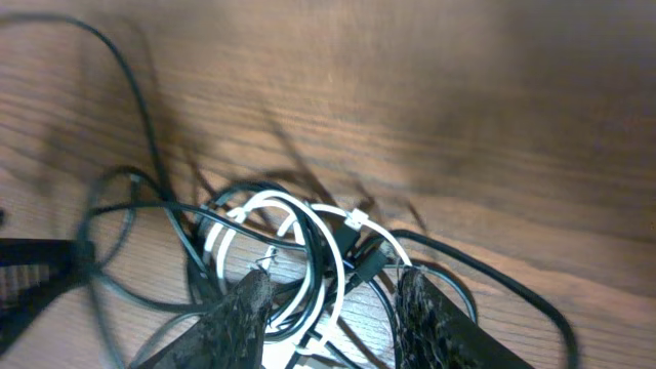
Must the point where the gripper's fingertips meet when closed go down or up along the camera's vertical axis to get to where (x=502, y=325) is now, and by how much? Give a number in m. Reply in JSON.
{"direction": "down", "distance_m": 0.049}

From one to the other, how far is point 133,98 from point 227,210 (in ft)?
0.39

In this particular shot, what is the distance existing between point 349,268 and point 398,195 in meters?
0.06

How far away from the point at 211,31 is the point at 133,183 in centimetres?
12.8

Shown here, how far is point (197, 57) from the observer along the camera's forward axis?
24.7 centimetres

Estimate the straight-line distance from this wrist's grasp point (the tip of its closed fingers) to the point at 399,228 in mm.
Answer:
125

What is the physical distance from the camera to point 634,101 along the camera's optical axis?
19.2 cm

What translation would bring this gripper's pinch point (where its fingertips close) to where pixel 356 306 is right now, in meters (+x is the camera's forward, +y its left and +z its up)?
(0.116, -0.020, -0.044)

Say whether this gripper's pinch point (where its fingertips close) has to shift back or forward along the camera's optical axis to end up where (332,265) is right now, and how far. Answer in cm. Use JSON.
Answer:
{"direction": "forward", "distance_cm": 10.3}

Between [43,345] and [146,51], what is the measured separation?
0.781ft

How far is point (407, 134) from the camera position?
8.44 inches

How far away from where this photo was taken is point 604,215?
190 mm

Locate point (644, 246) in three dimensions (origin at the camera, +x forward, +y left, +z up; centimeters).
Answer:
(18.5, -17.9, -3.6)

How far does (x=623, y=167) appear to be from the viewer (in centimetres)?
19.0

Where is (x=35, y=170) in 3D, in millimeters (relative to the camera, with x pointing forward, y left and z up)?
(266, 234, 10)

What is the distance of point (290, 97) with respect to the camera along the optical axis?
23.1 cm

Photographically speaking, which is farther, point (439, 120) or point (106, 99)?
point (106, 99)

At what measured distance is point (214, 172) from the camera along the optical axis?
0.777 feet

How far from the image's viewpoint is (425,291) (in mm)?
79

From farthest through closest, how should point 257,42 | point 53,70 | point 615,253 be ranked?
point 53,70
point 257,42
point 615,253

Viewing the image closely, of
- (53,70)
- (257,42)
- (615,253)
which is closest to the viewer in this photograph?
(615,253)

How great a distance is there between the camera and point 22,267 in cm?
16.4

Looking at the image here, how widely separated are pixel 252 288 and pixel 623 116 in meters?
0.23

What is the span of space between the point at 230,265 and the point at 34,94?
223 mm

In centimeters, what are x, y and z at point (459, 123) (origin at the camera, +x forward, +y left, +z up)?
(20.9, -8.5, 3.8)

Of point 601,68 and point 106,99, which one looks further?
point 106,99

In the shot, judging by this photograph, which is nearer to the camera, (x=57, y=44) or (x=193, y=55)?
(x=193, y=55)
